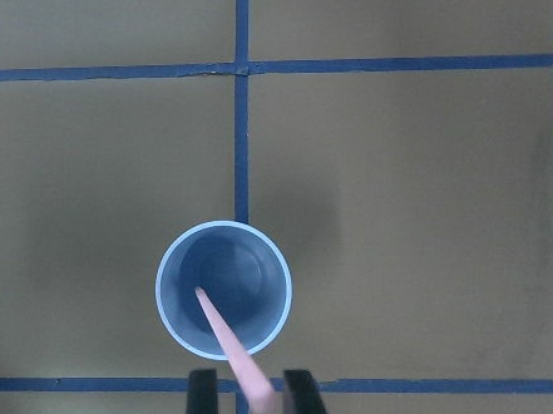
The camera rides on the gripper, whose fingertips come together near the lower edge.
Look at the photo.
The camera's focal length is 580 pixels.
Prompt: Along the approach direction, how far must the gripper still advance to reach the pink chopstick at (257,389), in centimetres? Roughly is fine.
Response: 7 cm more.

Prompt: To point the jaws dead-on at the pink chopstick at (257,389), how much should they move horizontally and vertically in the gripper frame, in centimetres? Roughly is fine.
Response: It's 1 cm to the right and 3 cm down.

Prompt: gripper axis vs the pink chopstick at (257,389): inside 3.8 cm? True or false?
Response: True.

